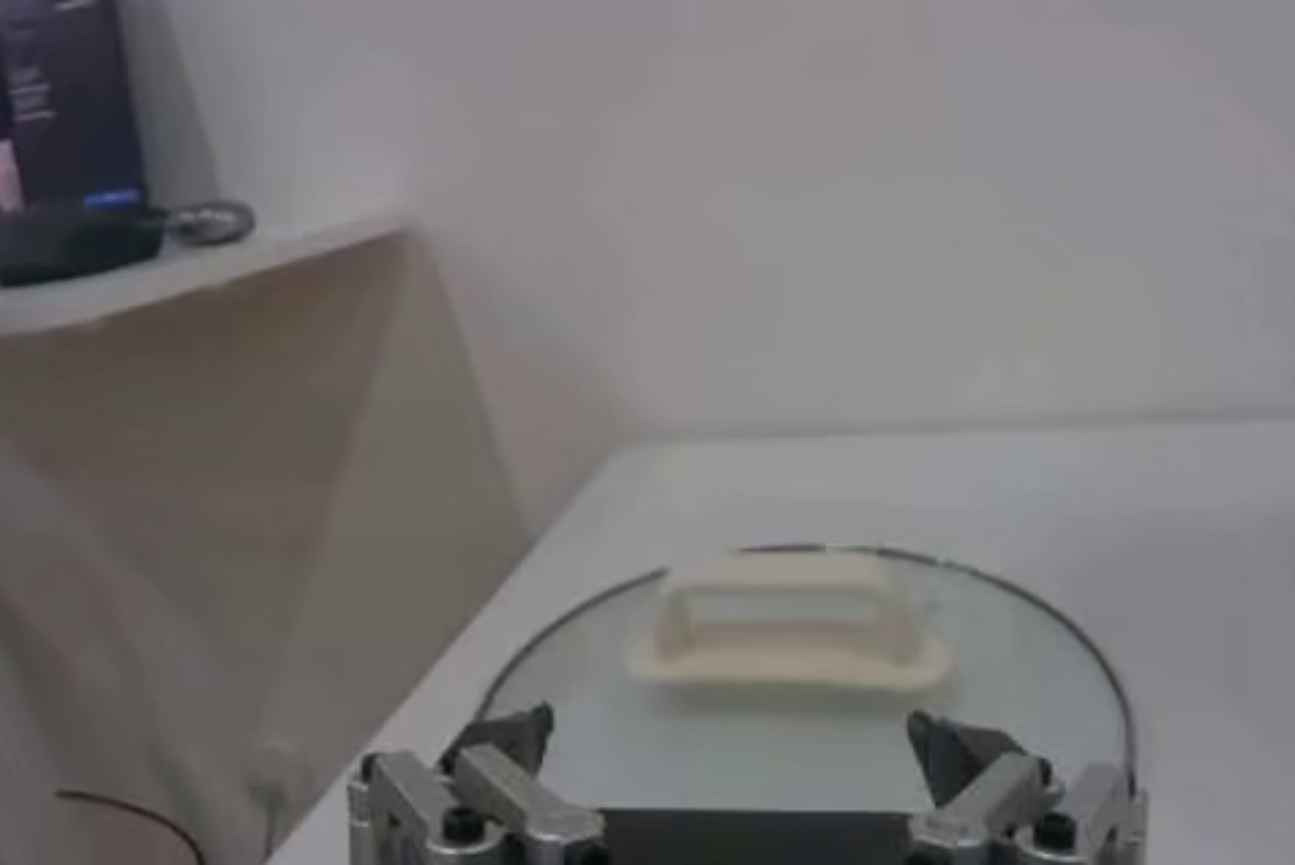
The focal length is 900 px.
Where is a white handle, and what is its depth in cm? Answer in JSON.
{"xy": [770, 618], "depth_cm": 38.1}
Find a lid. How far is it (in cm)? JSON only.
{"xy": [661, 743], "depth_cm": 37.8}
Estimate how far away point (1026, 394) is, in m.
0.656
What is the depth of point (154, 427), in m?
0.849
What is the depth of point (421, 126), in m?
0.679
